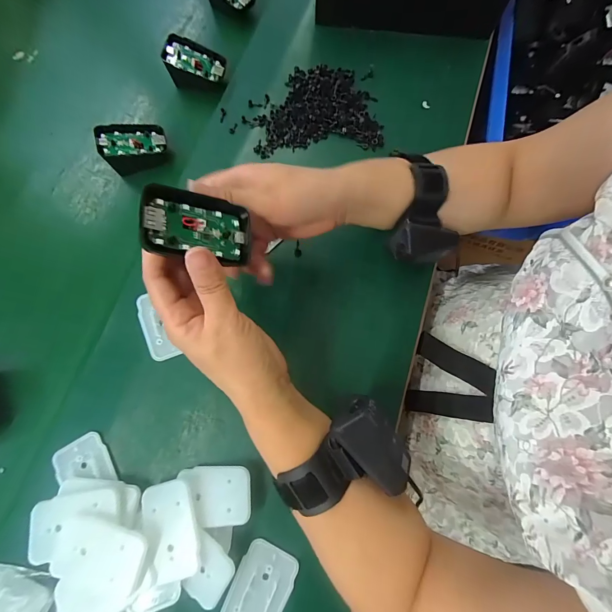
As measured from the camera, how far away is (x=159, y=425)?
11.67 inches

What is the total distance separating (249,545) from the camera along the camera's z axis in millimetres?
269

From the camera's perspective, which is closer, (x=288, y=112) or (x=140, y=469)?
(x=140, y=469)

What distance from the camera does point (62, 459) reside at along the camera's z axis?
28.2 cm

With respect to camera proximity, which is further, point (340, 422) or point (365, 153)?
point (365, 153)

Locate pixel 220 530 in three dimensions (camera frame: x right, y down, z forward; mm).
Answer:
(-69, 183, 264)

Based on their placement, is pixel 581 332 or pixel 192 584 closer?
pixel 581 332

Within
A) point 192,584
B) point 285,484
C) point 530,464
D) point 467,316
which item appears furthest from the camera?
point 467,316

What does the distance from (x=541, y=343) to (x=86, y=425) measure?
1.221 feet

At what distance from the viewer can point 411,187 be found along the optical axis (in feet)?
0.891

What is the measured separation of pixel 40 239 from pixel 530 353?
0.805m

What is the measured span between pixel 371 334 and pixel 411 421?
130mm

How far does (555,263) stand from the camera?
0.215 meters

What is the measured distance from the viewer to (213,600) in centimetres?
24.7

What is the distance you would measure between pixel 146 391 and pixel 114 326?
0.263 ft

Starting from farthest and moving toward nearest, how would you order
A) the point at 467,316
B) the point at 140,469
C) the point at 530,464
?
the point at 467,316
the point at 140,469
the point at 530,464

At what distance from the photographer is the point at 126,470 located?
28.5 cm

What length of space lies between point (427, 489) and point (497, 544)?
8.6 cm

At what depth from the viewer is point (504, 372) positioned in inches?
9.02

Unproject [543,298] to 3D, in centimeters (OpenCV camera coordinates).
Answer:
(16.7, -0.5, 22.8)

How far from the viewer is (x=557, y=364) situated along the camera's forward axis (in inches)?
7.99

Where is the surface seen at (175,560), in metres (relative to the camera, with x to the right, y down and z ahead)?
(-0.100, 0.194, 0.248)

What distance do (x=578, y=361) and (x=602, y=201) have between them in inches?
4.16
